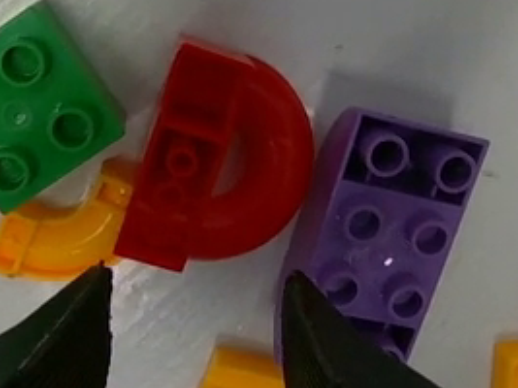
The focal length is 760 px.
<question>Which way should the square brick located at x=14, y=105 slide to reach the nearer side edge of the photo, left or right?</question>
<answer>left</answer>
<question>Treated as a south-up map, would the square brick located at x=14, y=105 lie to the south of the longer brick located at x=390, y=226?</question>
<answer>yes</answer>
